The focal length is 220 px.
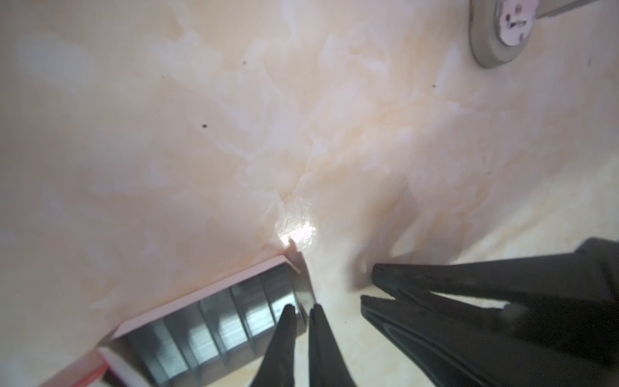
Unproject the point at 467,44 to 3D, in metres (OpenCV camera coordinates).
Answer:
(0.085, -0.071, 0.110)

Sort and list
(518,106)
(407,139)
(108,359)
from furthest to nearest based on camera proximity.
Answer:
(518,106) → (407,139) → (108,359)

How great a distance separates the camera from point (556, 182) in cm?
16.8

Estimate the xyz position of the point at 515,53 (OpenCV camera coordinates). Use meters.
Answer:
(0.111, -0.068, 0.112)

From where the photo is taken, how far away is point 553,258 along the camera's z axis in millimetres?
84

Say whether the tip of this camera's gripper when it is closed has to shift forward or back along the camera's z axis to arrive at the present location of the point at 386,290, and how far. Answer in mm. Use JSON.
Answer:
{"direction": "forward", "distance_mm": 28}

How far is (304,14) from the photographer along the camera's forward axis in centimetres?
8.2

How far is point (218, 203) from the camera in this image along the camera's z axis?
0.087 metres

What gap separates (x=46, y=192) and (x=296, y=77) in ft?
0.301

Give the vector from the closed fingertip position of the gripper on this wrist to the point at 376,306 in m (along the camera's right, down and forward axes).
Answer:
(0.036, -0.001, 0.008)

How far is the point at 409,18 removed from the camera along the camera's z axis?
0.316ft

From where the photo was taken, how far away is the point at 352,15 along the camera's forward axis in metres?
0.088

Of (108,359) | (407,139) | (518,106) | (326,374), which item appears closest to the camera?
(326,374)

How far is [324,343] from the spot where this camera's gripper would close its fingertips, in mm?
26

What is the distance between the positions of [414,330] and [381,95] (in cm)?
9.6

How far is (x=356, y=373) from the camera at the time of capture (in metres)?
0.141

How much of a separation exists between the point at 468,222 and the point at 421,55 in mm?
105

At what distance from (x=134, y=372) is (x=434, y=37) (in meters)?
0.187

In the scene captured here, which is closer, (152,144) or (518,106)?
(152,144)

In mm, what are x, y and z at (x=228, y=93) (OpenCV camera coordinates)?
(-27, -34, 79)

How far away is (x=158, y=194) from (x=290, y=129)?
55mm

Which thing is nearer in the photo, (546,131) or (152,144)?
(152,144)

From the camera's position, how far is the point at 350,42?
90 millimetres

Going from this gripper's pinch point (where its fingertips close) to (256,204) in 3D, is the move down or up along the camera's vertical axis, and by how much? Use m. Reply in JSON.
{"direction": "up", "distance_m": 0.046}

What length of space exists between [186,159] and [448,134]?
0.131m

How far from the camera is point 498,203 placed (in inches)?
5.89

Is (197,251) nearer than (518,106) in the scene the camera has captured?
Yes
